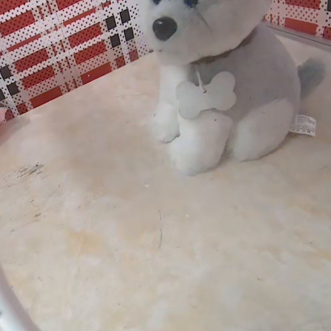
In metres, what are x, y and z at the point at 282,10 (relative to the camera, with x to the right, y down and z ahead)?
(0.191, -0.252, 0.680)

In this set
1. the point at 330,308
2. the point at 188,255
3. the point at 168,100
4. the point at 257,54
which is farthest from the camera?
the point at 168,100

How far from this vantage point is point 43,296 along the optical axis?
313 mm

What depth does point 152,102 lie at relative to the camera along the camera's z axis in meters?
0.550

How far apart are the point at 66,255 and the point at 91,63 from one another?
1.501 ft

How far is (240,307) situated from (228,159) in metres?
0.170

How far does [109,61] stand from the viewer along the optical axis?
0.718 metres

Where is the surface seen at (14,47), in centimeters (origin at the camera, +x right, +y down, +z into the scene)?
(-28.7, -21.2, 60.8)

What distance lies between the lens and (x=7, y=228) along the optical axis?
0.388 meters

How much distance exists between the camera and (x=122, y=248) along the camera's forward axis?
34.5 cm

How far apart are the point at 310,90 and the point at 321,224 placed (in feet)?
0.534

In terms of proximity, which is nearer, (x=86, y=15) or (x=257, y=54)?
(x=257, y=54)

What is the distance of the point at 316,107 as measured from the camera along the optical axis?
465 millimetres

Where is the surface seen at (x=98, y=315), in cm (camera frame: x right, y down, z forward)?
(-6.0, 12.4, 29.3)

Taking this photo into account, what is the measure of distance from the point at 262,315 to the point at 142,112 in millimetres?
330

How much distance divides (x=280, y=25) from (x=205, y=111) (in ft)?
1.370

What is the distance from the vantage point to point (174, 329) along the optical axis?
0.915 feet

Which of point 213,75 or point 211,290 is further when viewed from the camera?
point 213,75

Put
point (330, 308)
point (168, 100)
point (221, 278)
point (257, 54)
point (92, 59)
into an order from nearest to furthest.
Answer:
point (330, 308), point (221, 278), point (257, 54), point (168, 100), point (92, 59)

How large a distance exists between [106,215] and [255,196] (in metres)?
0.154

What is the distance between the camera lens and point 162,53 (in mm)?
316

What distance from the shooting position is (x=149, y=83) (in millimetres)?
599
